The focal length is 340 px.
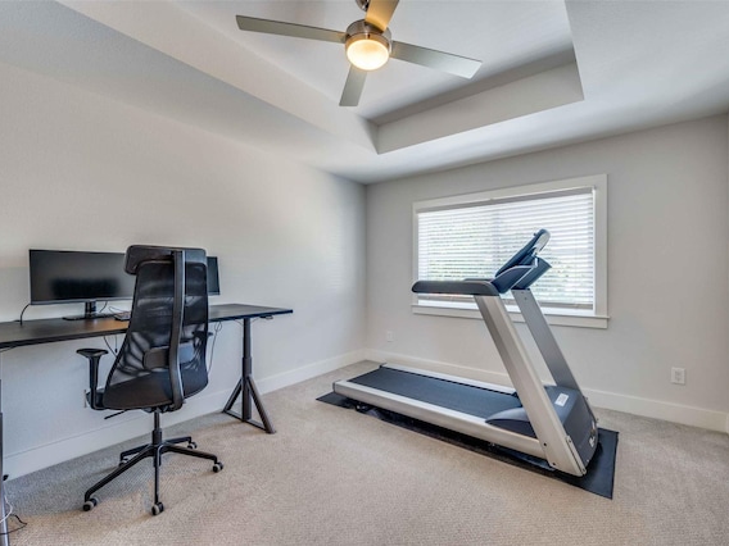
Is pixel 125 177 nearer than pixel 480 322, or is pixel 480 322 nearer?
pixel 125 177

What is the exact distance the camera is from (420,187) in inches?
156

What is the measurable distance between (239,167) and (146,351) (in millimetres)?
1856

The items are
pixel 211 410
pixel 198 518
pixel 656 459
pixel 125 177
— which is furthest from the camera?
pixel 211 410

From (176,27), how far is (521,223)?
2979 mm

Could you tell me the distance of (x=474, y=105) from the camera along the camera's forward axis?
2640 mm

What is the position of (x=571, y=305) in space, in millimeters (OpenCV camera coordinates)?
(1841, 289, 2980)

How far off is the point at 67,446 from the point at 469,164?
3.89 metres

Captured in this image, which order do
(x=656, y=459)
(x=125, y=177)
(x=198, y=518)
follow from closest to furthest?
1. (x=198, y=518)
2. (x=656, y=459)
3. (x=125, y=177)

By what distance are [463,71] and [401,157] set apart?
151 cm

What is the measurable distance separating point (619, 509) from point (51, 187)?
11.6ft

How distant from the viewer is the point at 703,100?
217 cm

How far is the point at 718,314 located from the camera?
2378mm

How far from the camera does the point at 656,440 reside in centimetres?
224

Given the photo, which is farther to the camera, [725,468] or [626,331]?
[626,331]

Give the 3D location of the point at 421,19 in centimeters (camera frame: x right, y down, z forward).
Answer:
(32, -140, 189)

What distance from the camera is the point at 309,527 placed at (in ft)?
5.11

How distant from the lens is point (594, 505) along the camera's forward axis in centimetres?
163

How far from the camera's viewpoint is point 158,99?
7.56ft

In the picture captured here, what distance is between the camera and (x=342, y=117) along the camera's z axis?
2870 mm

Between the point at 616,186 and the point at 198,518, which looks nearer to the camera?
the point at 198,518

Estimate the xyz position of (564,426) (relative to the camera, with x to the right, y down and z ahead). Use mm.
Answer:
(1143, 875, 1923)

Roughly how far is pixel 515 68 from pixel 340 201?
2257 mm
